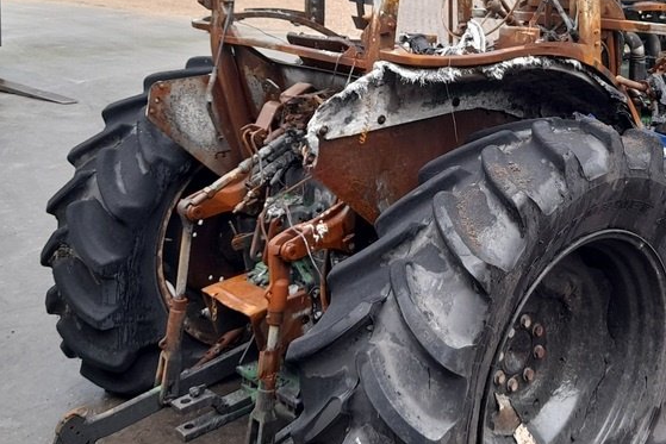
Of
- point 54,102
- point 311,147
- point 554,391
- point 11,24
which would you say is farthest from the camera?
point 11,24

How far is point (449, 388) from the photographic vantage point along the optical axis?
2.49 metres

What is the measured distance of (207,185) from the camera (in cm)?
378

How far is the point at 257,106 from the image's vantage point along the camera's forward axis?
11.8 feet

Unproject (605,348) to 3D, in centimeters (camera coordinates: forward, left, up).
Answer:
(331, -92, -43)

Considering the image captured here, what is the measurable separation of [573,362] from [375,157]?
1.03 meters

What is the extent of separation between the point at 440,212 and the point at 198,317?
168 cm

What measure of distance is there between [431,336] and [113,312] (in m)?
1.65

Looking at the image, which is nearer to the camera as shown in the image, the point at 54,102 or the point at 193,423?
the point at 193,423

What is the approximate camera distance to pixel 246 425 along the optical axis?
3958mm

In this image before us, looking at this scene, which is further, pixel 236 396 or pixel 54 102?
pixel 54 102

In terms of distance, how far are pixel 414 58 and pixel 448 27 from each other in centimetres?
107

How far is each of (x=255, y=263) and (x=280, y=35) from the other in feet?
2.68

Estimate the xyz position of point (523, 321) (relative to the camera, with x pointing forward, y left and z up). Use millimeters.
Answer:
(3163, -610, -321)

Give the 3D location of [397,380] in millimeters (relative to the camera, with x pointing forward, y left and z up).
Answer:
(2467, -160, -387)

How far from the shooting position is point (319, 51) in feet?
10.4

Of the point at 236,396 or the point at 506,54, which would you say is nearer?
the point at 506,54

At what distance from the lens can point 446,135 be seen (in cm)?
304

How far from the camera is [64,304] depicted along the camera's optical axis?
3.96m

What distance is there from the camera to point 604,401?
328 centimetres

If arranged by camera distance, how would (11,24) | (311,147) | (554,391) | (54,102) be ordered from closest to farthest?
(311,147)
(554,391)
(54,102)
(11,24)

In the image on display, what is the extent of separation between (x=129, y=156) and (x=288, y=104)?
2.34 ft

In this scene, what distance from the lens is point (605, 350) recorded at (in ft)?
10.8
